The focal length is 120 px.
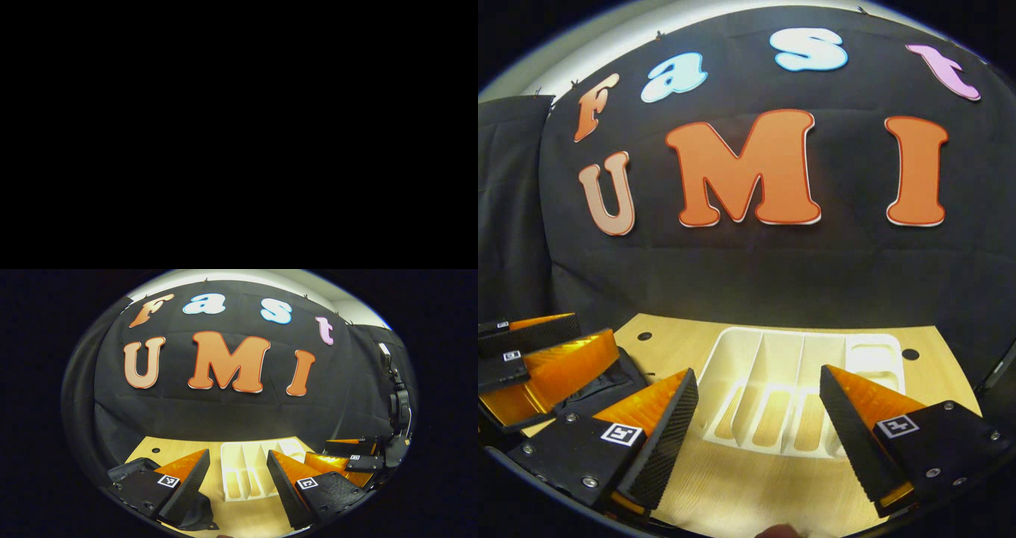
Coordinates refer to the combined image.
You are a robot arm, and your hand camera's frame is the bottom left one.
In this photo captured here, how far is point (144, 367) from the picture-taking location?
43.3cm

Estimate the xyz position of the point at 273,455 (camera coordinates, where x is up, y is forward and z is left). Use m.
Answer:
(-0.066, 0.128, -0.042)

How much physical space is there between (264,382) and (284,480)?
1.735ft

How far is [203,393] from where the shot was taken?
1.764ft

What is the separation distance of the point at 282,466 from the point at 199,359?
1.679ft

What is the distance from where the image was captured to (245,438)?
0.71 m

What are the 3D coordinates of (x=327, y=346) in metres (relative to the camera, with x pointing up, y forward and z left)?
(0.419, 0.488, -0.545)

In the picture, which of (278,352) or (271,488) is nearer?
(271,488)

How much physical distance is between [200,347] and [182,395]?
0.27 metres

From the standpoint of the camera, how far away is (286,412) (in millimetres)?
652

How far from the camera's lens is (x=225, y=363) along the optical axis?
1.584 feet

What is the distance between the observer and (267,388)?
1.883 feet

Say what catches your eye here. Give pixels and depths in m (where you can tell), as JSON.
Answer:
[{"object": "black schoolbag", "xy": [128, 466]}, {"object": "white slotted bookshelf", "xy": [248, 473]}, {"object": "wooden table", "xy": [175, 449], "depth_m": 0.584}]

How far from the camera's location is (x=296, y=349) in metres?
0.50

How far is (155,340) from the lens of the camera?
0.38 metres

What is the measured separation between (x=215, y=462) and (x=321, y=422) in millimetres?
736

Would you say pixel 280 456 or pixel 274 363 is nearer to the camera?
pixel 280 456

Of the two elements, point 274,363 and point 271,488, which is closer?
point 271,488
